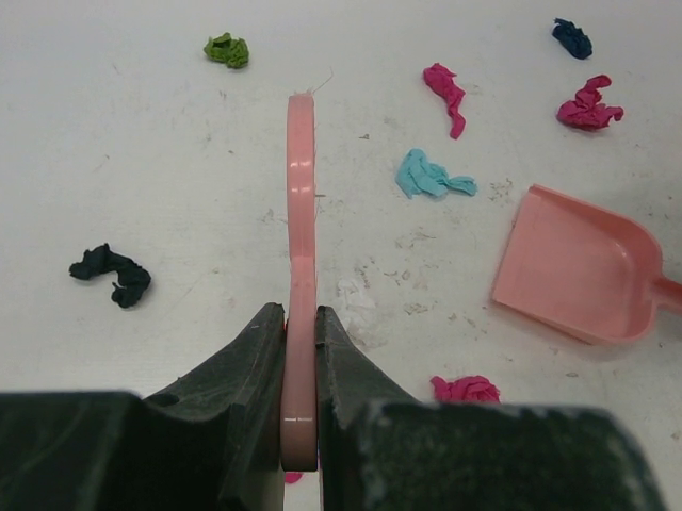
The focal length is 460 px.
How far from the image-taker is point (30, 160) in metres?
0.409

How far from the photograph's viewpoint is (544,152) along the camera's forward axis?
52.6cm

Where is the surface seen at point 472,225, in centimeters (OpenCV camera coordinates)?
(13.0, -3.0, 46.4)

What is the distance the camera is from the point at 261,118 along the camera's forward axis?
1.569ft

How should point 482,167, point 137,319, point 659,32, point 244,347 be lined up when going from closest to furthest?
point 244,347
point 137,319
point 482,167
point 659,32

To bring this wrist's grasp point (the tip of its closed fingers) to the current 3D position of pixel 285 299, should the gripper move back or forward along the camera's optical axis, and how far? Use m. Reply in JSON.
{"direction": "forward", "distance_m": 0.246}

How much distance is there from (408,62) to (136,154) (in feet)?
1.083

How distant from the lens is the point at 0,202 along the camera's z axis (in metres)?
0.386

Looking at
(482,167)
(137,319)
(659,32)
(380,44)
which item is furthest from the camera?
(659,32)

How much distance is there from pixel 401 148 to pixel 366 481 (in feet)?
1.587

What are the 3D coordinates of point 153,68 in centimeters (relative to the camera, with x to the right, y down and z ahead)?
(-20.0, -20.0, 48.3)

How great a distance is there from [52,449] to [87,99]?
51.1 centimetres

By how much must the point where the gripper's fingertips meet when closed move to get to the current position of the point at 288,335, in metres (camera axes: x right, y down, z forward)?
(-0.001, 0.003, -0.025)

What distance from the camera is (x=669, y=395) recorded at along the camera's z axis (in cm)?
41.8

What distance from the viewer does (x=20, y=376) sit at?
0.329 m

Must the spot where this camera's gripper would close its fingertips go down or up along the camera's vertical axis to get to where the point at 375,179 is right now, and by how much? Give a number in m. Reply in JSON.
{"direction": "up", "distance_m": 0.095}

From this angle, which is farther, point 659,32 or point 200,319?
point 659,32

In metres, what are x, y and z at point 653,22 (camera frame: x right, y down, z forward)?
(0.447, -0.333, 0.681)

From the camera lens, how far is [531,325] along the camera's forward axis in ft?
1.392

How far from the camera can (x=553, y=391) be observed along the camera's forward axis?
1.312ft

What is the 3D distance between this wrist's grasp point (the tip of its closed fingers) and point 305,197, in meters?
0.042

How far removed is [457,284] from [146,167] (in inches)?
12.25

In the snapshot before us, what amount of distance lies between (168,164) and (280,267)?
15.1 cm

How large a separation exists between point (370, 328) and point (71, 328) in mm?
238

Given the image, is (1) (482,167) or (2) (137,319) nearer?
(2) (137,319)

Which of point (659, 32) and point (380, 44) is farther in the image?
point (659, 32)

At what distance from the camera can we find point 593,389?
407mm
